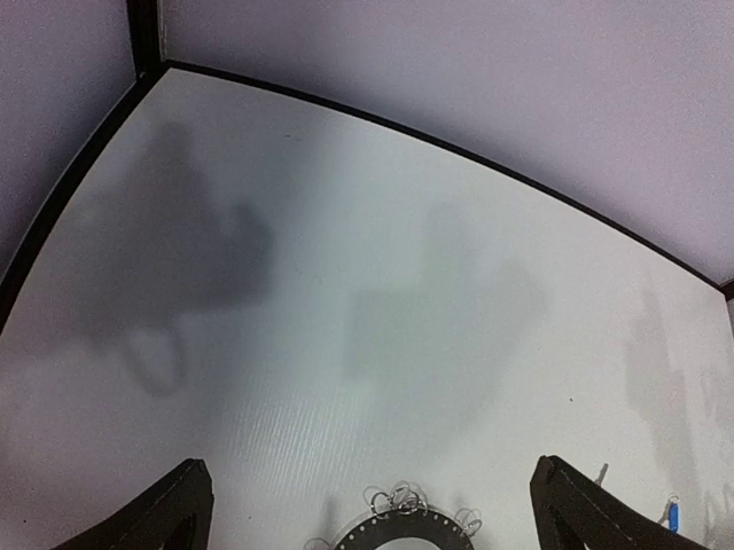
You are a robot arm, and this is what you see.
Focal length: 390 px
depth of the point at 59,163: 332 mm
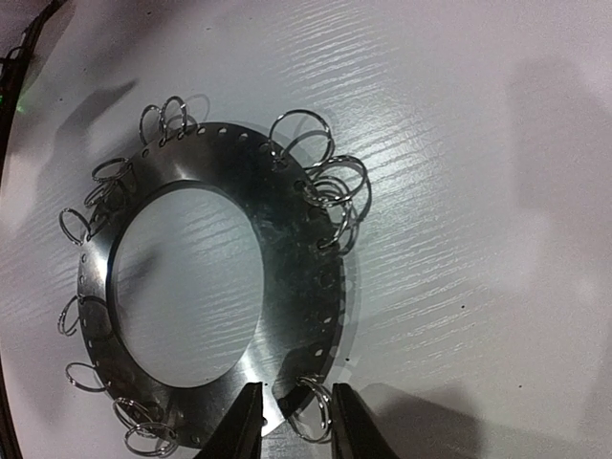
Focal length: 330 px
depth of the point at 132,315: 130 mm
